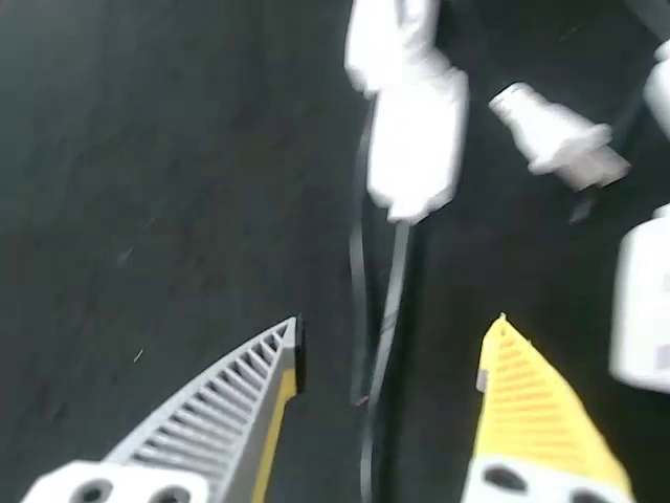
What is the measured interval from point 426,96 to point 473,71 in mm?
34

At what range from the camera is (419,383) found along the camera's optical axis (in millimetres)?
170

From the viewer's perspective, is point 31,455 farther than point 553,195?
Yes

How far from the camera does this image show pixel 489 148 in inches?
7.29

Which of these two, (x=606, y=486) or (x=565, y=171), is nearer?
(x=606, y=486)

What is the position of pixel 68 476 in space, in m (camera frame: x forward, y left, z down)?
(0.072, 0.040, 0.034)

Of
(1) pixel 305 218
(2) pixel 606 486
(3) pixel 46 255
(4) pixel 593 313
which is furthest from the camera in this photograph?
(3) pixel 46 255

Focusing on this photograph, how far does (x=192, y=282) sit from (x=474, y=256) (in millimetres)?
123

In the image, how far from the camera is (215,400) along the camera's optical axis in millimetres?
93

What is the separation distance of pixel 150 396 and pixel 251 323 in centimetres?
5.6

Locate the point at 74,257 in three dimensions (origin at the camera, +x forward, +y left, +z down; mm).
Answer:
(239, 131, 2)

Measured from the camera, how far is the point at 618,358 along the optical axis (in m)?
0.15

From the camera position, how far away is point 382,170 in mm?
180

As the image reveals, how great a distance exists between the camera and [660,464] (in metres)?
0.14

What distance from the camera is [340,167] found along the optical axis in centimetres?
20.4

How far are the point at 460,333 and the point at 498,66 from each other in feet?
0.36

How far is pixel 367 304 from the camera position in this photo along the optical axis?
0.603ft

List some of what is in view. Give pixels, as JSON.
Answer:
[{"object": "dark cable", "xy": [383, 347]}]
